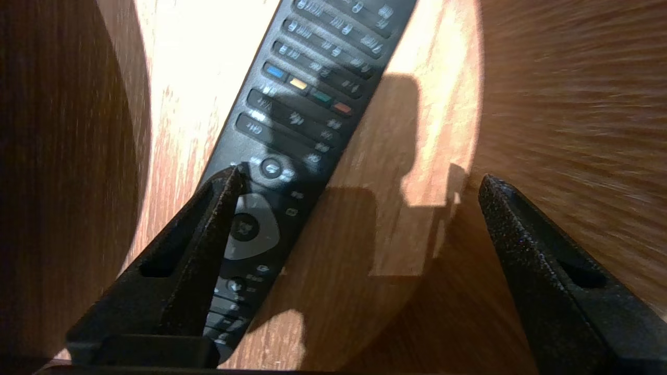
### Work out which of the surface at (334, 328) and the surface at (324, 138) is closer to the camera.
surface at (324, 138)

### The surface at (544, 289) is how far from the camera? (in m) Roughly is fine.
0.08

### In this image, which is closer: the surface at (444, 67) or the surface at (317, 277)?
surface at (444, 67)

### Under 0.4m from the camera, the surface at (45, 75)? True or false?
true

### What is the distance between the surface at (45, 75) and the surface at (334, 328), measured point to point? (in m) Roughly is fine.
0.19

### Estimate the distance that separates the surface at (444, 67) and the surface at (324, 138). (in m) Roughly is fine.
0.06

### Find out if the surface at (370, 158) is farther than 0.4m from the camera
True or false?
false

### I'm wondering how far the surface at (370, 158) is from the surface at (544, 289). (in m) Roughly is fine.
0.10

